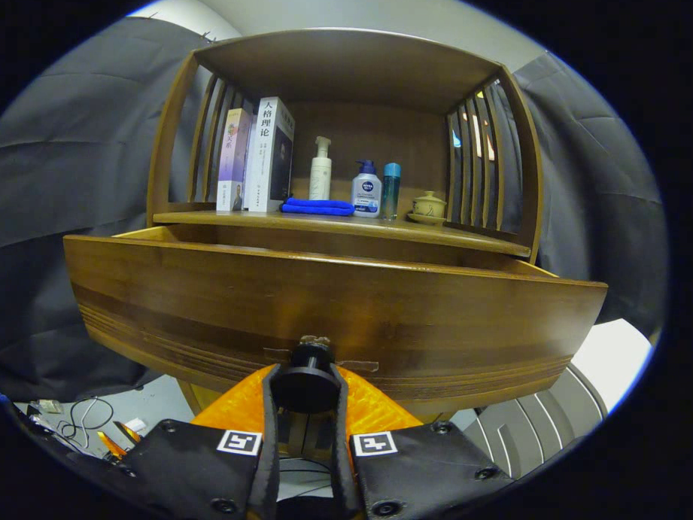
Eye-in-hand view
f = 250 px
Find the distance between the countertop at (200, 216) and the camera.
Roughly 10.4 inches.
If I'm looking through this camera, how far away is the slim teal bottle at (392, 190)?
Roughly 18.9 inches.
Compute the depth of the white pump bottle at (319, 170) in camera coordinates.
Roughly 18.3 inches.
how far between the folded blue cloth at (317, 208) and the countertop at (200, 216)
Roughly 8.3 inches.
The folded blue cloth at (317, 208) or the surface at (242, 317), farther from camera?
The folded blue cloth at (317, 208).
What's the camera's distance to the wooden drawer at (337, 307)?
Roughly 5.3 inches.
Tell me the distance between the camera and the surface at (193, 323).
Roughly 5.3 inches.
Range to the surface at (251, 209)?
Roughly 15.1 inches.
